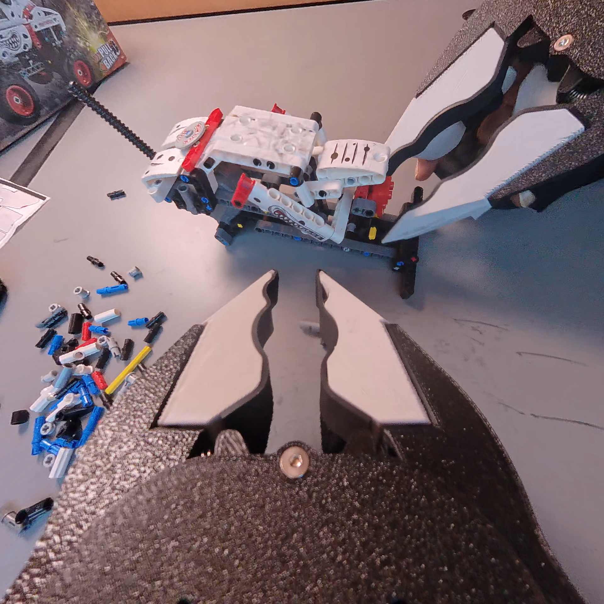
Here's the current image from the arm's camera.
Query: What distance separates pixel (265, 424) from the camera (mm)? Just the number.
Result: 160
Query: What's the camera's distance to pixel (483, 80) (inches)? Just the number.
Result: 5
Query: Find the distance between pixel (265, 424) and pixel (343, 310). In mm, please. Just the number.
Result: 101
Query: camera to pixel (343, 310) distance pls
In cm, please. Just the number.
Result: 10
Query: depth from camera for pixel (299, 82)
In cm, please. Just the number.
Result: 32
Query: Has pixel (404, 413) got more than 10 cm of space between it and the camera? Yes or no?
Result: No.
